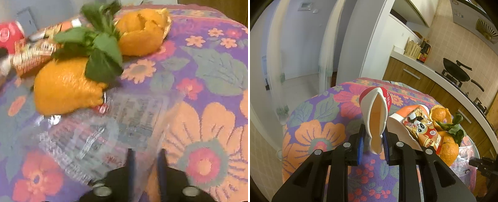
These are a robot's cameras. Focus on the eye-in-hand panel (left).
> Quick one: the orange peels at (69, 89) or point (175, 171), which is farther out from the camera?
The orange peels at (69, 89)
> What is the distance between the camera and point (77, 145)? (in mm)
Approximately 172mm
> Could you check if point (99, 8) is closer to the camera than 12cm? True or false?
False
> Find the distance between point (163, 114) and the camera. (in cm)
Approximately 17.3cm
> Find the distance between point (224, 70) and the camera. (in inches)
Approximately 7.6in
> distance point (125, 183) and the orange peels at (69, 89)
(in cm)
Approximately 12.2cm
